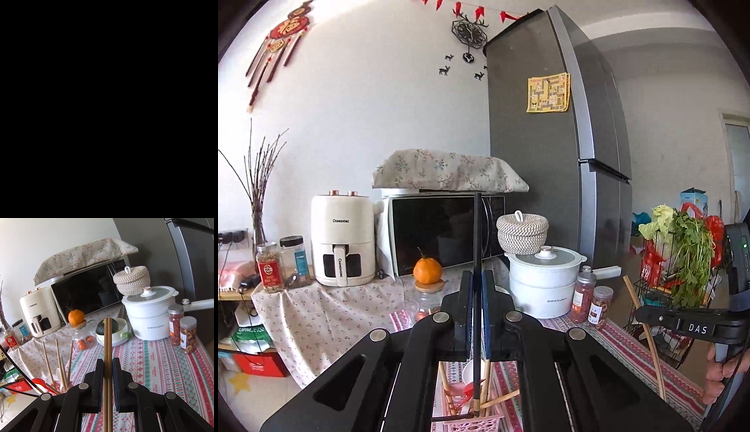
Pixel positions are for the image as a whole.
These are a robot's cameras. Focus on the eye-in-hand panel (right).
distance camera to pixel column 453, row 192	27.7 inches
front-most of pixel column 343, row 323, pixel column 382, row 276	pixel column 343, row 323
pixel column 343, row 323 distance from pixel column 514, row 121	47.2 inches
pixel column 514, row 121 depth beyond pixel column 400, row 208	15.9 inches
